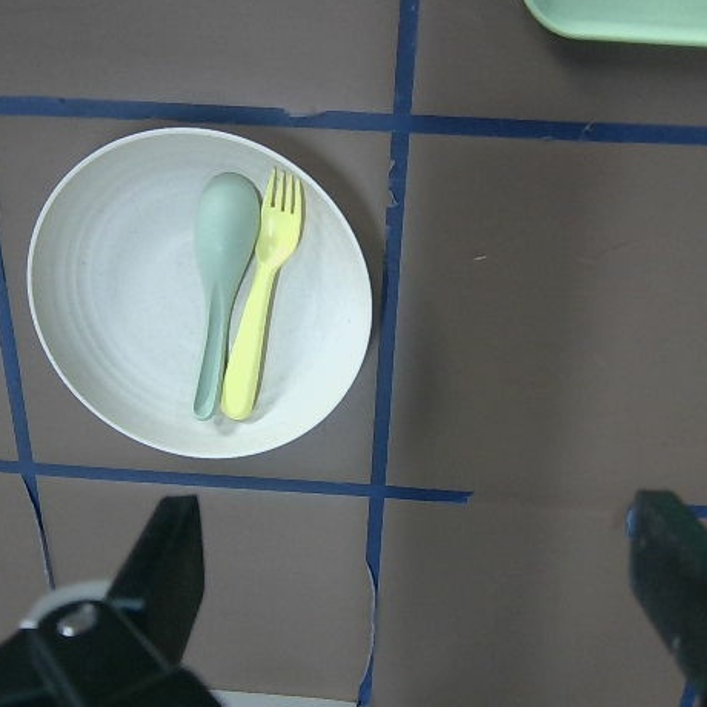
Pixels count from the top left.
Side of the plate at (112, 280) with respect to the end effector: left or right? left
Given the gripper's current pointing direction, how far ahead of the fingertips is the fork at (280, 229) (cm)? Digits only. 25.8
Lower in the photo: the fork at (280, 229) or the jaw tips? the jaw tips
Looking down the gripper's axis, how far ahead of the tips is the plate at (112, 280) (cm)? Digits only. 27.7
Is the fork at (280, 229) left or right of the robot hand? left
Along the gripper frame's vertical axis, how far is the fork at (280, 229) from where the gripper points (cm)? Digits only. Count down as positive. -4.6
